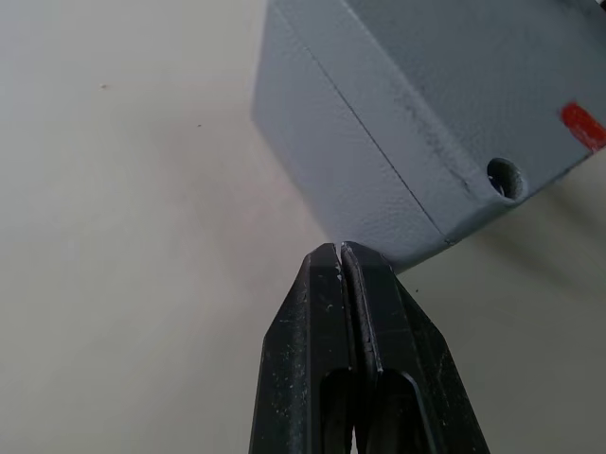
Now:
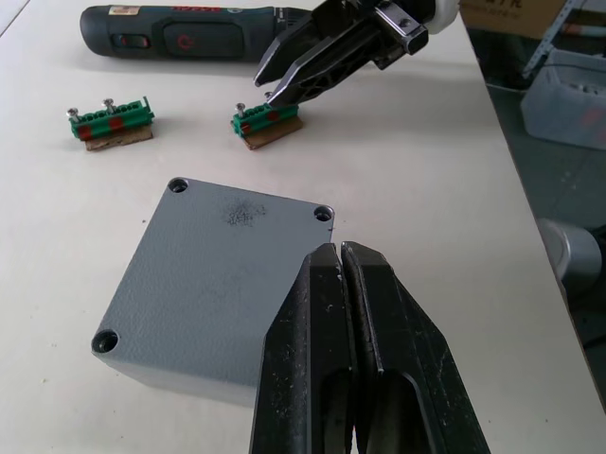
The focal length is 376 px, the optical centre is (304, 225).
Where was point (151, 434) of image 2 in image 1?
[228, 215]
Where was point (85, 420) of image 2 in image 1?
[150, 163]
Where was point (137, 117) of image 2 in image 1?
out of view
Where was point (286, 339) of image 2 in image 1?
on the gripper
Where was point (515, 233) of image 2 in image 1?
out of view
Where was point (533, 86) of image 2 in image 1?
out of view
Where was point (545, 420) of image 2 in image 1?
out of view
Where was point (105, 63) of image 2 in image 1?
out of view
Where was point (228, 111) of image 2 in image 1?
out of view
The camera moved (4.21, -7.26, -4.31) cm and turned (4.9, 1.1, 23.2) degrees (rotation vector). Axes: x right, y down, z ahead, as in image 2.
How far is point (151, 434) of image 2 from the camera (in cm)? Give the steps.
In image 1: (228, 215)
Lens distortion: small
With the camera's turn undone = (228, 215) rotated by (-4.9, -1.1, -23.2) degrees = (229, 279)
Shift in y = 279 - 434 = -155 px
Pixels from centre = 279 - 225 = 54 px
Depth = (focal length · move down - pixels from centre · move ahead) / shift = (376 · (-7.26) - 54 · (-4.31)) / (-155) = (-2729.76 - (-232.74)) / (-155) = -2497.02 / (-155) = 16.1 cm
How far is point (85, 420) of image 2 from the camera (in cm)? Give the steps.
In image 1: (150, 163)
Lens distortion: small
With the camera's turn undone = (150, 163) rotated by (-4.9, -1.1, -23.2) degrees = (137, 262)
Shift in y = 262 - 420 = -158 px
Pixels from centre = 262 - 225 = 37 px
Depth = (focal length · move down - pixels from centre · move ahead) / shift = (376 · (-7.26) - 37 · (-4.31)) / (-158) = (-2729.76 - (-159.47)) / (-158) = -2570.29 / (-158) = 16.3 cm
